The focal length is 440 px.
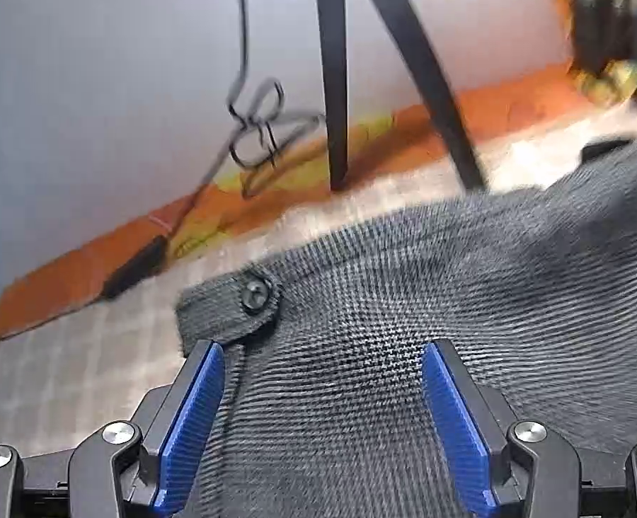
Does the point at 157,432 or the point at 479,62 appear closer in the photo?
the point at 157,432

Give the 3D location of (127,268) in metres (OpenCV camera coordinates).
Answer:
(-0.158, 0.009, 0.333)

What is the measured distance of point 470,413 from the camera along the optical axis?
82 millimetres

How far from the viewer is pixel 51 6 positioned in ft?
0.685

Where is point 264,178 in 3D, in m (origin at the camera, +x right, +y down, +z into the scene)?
(-0.041, -0.060, 0.320)

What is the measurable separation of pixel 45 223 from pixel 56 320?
9.0 cm

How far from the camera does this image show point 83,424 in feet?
0.842

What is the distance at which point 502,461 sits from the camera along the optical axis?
0.228ft

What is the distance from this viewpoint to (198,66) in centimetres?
25.7

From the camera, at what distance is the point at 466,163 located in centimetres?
24.4

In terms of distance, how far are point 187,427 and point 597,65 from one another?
13.66 inches

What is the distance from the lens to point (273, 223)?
0.973 feet

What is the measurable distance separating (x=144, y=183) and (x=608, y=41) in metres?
0.381

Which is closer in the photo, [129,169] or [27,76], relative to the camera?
[27,76]

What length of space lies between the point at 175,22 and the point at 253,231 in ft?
0.501

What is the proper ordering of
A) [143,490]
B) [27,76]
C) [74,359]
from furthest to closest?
[74,359] > [27,76] > [143,490]

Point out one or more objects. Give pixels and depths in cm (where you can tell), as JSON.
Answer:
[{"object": "checked bed cover", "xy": [61, 387], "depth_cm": 28.7}, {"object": "dangling cable", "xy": [253, 119]}, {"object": "black tripod", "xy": [401, 22]}]

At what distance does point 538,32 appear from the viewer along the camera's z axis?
284mm
